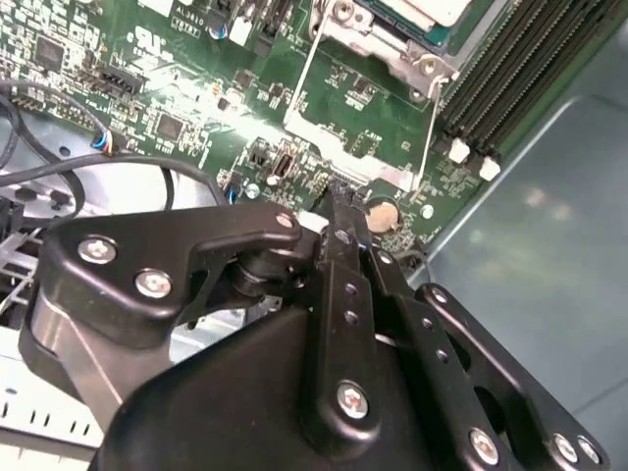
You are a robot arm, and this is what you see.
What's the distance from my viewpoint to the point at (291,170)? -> 210 mm.
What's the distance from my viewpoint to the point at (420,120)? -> 197 mm.
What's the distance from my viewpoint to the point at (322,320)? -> 78 mm.
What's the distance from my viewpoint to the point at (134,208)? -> 236 mm.
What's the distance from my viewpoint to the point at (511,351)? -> 160 mm.
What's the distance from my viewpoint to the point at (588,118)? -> 173 mm.
